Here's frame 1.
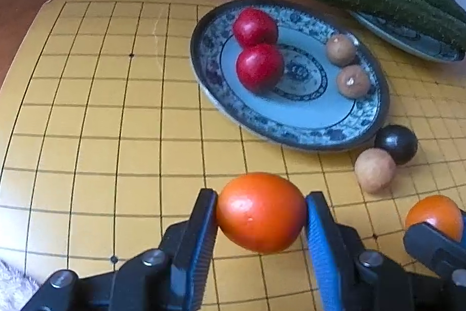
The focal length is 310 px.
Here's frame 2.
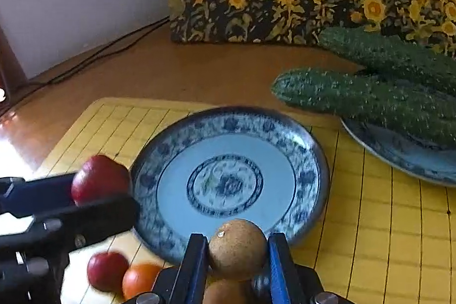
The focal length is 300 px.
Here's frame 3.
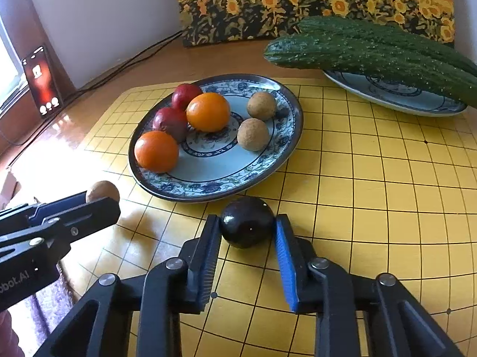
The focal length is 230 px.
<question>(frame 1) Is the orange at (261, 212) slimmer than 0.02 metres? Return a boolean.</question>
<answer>false</answer>
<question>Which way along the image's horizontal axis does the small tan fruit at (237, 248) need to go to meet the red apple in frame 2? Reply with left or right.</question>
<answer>left</answer>
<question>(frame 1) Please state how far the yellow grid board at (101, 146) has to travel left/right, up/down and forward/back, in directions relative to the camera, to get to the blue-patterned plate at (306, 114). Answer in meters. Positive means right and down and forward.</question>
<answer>0.119, -0.018, 0.047</answer>
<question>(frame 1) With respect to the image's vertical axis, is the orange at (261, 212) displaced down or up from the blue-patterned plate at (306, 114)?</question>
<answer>down</answer>
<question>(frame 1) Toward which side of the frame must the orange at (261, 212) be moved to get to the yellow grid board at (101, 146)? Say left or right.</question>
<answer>left</answer>
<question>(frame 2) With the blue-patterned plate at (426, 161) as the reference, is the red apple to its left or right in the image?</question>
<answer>left</answer>
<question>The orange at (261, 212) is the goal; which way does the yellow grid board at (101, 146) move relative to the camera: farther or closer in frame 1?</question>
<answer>closer</answer>
